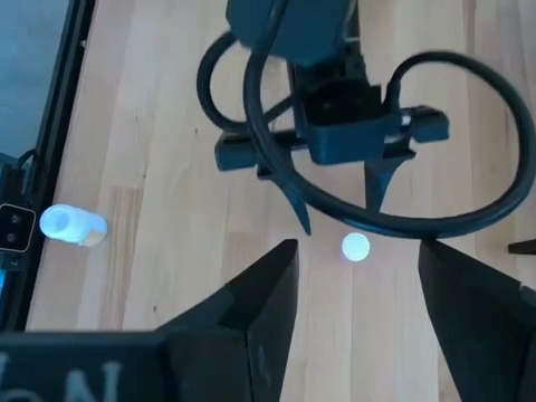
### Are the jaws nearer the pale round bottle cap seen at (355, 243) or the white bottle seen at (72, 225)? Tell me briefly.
The pale round bottle cap is the closer one.

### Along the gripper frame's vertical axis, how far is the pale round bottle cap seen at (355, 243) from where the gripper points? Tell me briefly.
Go 10.6 cm down.

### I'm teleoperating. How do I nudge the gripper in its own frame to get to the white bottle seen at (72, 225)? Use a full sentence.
It's 24.4 cm left, 8.5 cm down and 20.6 cm forward in the gripper's frame.

